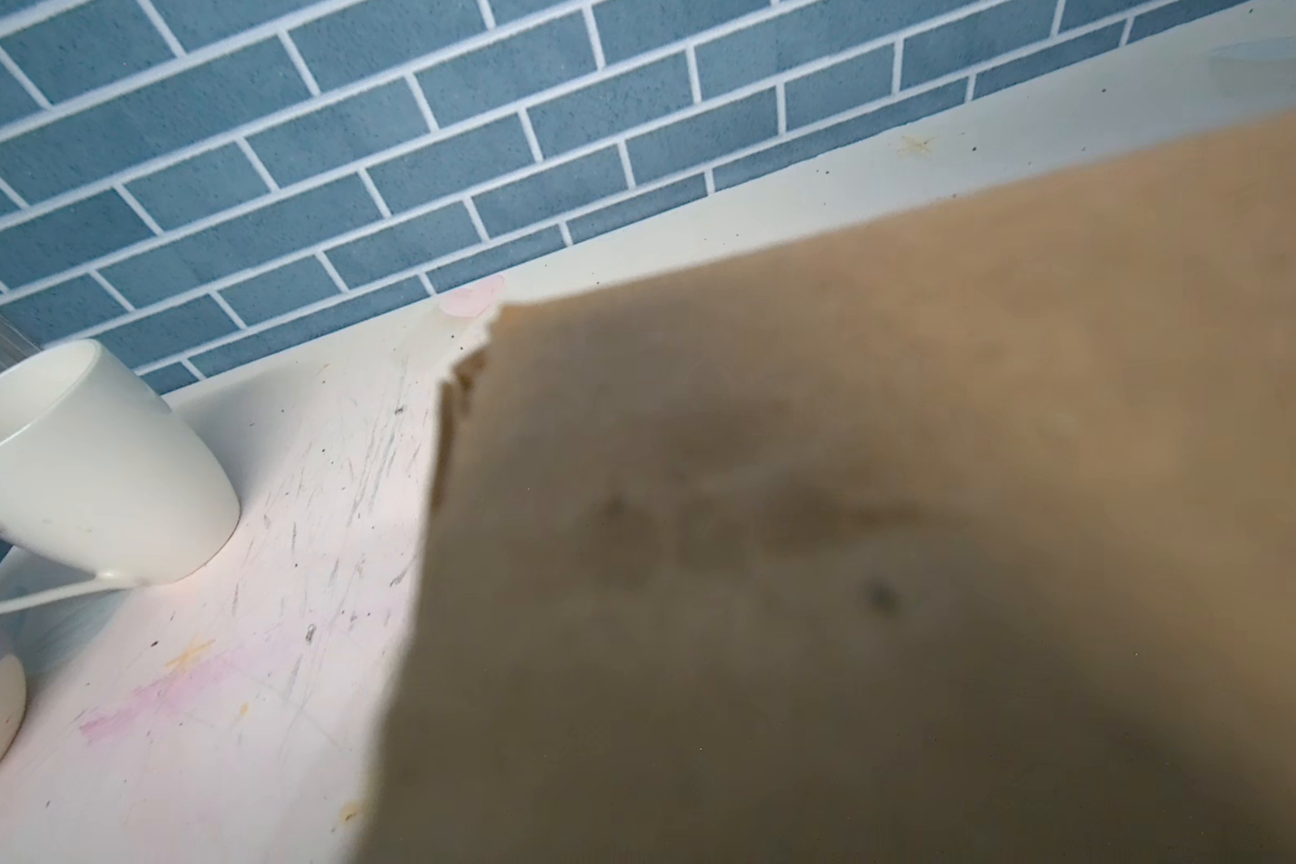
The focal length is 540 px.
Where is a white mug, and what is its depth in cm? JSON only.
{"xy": [59, 463], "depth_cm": 23.0}
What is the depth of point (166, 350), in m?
0.463
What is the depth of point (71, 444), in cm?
23.1
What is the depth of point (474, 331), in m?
0.381
